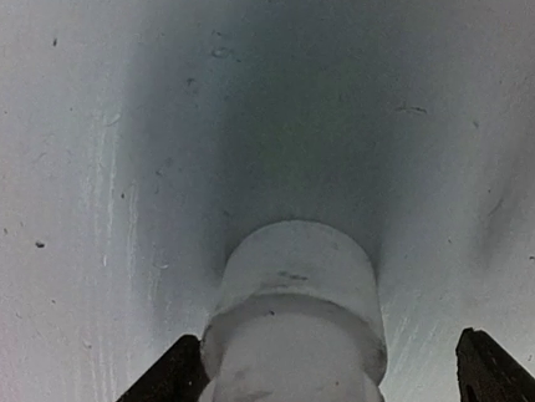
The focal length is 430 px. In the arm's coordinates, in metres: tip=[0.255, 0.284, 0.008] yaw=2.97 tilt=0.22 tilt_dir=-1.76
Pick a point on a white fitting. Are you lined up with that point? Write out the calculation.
White fitting: at (295, 359)
Where the gripper would land: (340, 325)
Offset right in the image: about -0.008 m
Offset up in the image: about 0.026 m (measured parallel to the ground, though from here the point appears below the landing spot)
Image right, in the arm's axes = (cos(yaw), sin(yaw)) = (cos(2.97), sin(2.97)) = (-0.985, 0.171)
Image up, in the arm's axes = (-sin(yaw), cos(yaw)) = (-0.171, -0.985)
Move = offset right * image right + offset up * image up = -0.008 * (-0.985, 0.171) + 0.026 * (-0.171, -0.985) = (0.003, -0.027) m
New position = tip + move = (0.255, 0.284) + (0.003, -0.027) = (0.258, 0.257) m
Distance to move = sqrt(0.003^2 + (-0.027)^2) = 0.027 m
Lined up (within 0.02 m)? 0.027 >= 0.02, so no
